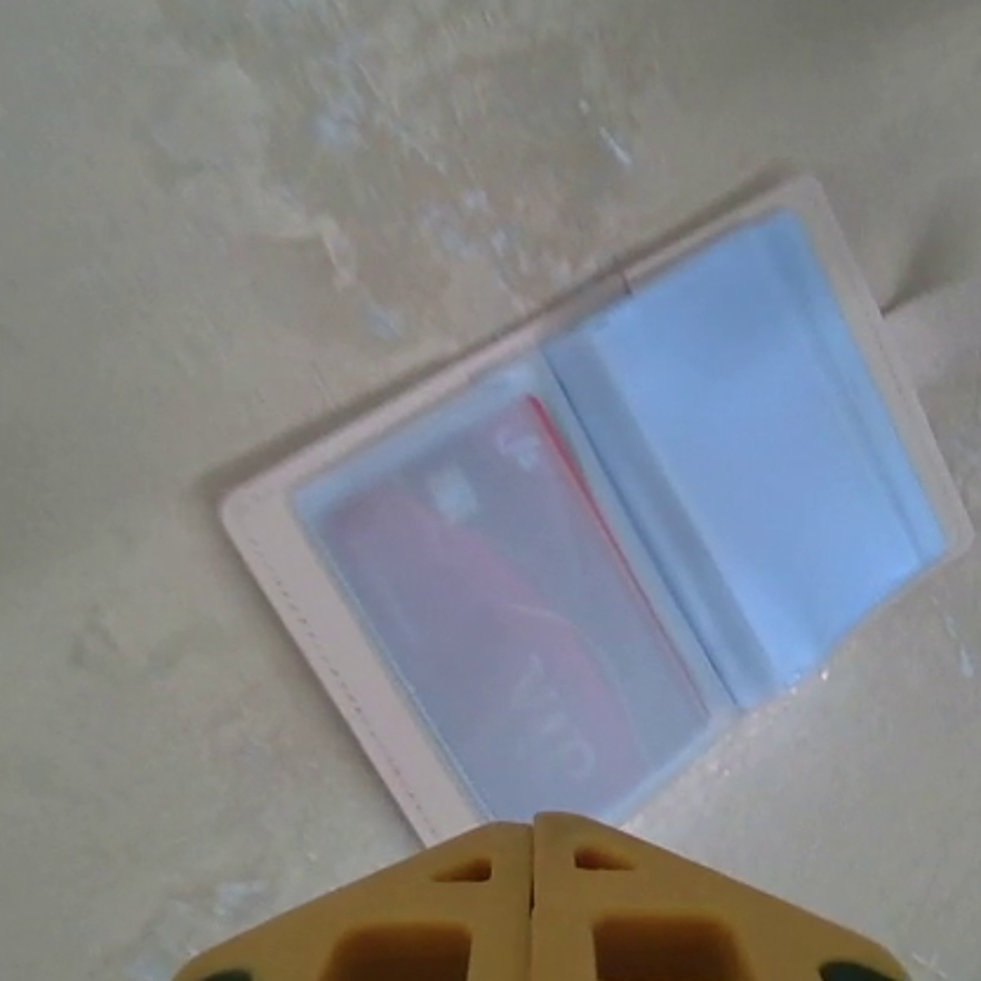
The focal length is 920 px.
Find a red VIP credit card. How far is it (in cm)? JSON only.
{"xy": [478, 563], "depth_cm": 19.5}
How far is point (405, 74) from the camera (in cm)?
19.2
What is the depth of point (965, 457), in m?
0.25
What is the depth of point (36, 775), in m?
0.17
